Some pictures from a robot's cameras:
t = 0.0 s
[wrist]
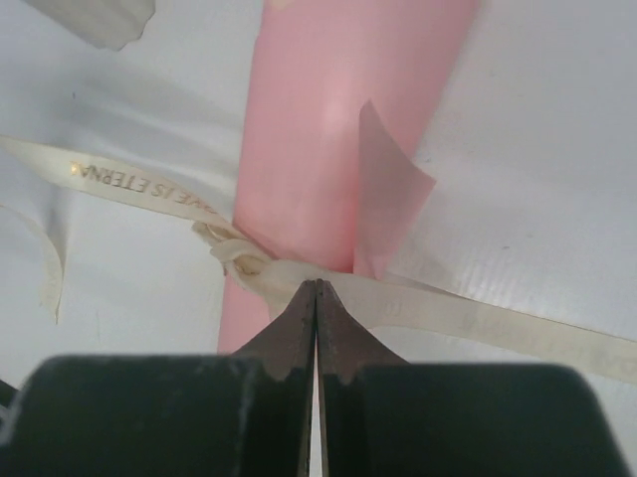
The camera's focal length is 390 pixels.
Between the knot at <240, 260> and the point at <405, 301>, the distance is 0.114 m.
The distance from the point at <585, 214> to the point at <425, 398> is 0.260 m.
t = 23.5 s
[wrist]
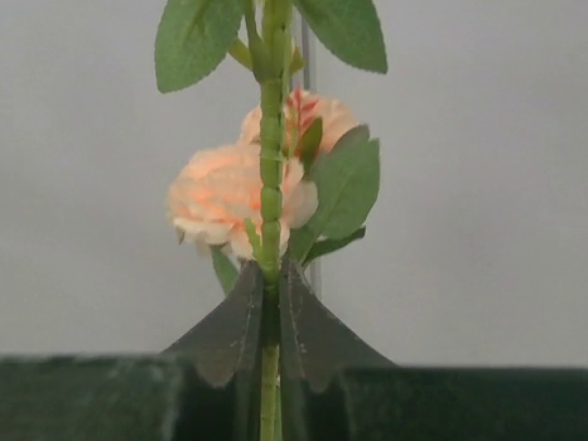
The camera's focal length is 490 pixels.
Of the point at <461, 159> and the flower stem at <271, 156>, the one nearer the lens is the flower stem at <271, 156>.
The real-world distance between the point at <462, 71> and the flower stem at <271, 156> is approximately 0.374 m.
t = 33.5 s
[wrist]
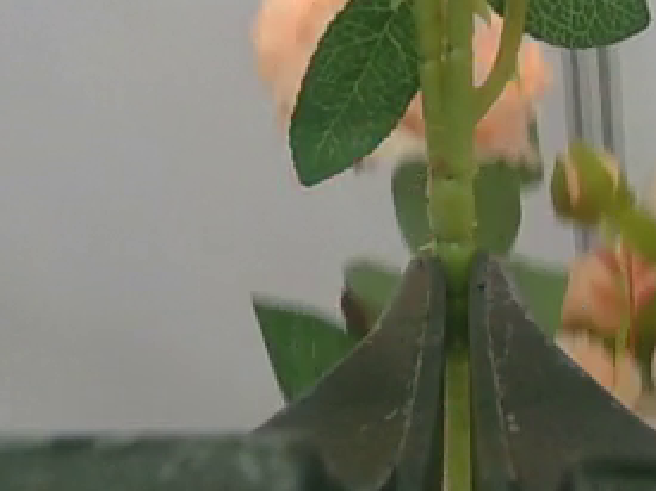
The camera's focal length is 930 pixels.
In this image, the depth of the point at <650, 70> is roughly 0.572 m.
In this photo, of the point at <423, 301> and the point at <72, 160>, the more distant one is the point at <72, 160>.
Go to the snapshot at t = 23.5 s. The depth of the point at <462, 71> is 0.436 m.
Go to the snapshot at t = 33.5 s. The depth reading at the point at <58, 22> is 0.491 m.
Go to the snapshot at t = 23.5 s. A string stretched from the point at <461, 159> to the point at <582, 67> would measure 0.129 m.
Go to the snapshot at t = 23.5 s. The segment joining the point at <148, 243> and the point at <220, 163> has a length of 0.370 m.
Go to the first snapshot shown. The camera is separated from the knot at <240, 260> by 0.224 m.
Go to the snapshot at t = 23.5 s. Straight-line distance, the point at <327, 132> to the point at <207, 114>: 0.330 m.
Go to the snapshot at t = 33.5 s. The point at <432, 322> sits 0.113 m from the camera.
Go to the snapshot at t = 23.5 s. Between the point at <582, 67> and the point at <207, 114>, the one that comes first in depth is the point at <582, 67>.
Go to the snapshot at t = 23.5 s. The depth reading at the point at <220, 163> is 0.221 m.
